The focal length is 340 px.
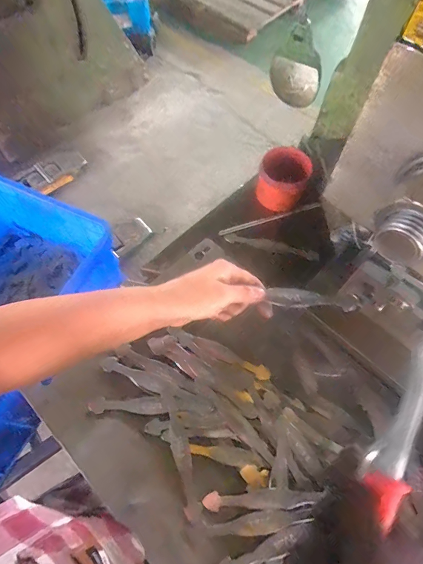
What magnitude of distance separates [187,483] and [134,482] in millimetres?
58

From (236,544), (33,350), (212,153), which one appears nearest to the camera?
(33,350)

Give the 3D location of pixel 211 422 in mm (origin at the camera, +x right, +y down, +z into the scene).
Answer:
(0, 168, 412)

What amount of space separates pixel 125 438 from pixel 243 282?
0.23 metres

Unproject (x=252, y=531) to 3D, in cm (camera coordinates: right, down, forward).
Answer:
(4.3, 26.4, 36.4)

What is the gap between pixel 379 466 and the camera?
0.30 metres

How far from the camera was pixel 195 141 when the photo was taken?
5.824 ft

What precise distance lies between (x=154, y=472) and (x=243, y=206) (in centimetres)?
40.5

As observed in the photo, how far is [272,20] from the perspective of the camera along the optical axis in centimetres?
206.5

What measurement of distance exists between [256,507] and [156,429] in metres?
0.14

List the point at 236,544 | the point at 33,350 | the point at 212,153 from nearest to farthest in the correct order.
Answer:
the point at 33,350 → the point at 236,544 → the point at 212,153

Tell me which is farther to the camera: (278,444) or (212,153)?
(212,153)

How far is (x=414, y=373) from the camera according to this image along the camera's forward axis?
0.31m

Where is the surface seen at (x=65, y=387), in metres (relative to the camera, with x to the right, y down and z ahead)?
(-0.179, 0.129, 0.421)

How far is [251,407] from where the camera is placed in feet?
1.37

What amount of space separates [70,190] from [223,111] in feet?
2.92

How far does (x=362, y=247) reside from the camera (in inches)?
17.10

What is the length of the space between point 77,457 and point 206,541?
0.536ft

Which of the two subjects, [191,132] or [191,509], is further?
[191,132]

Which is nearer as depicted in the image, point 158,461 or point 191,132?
point 158,461

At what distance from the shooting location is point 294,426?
1.329 ft

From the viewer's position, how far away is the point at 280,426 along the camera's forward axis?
15.95 inches

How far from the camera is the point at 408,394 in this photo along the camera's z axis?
0.30 m
